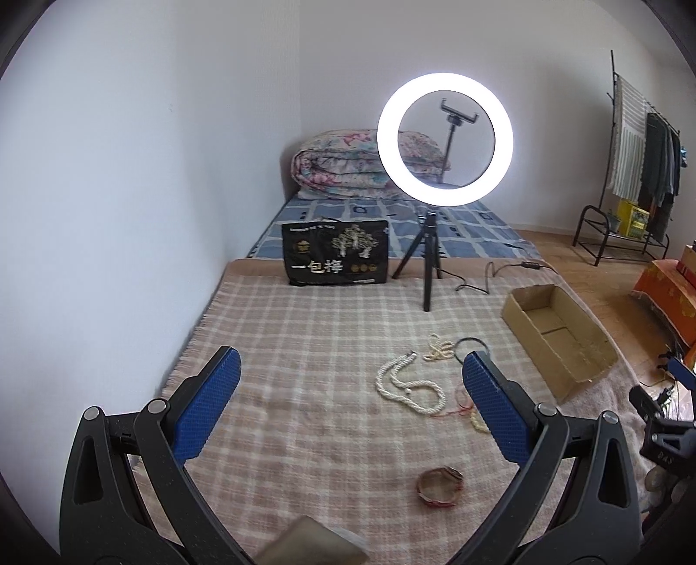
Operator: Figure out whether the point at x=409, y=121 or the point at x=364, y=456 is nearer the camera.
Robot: the point at x=364, y=456
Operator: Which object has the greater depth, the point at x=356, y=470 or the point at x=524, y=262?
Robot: the point at x=524, y=262
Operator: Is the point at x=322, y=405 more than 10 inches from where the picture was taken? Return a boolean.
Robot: true
